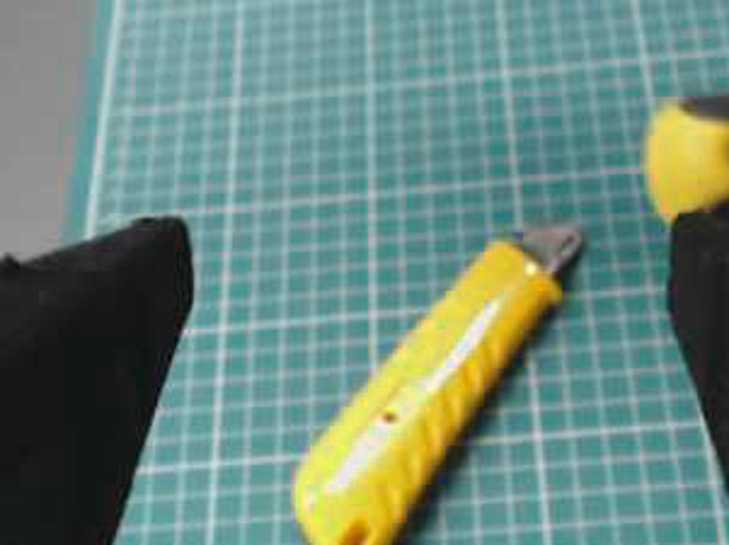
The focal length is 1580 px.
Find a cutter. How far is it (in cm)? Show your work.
Location: (432, 415)
Edge pixels: (385, 363), (472, 420)
Span in the image = sqrt((472 - 385)^2 + (420 - 363)^2) = 104 px
Real span: about 3.1 cm
Depth = focal length * real span / span in the image = 1580 * 3.1 / 104 = 47.1 cm
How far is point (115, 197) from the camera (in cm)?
53.7
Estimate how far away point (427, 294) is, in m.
0.495
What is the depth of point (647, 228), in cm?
49.7
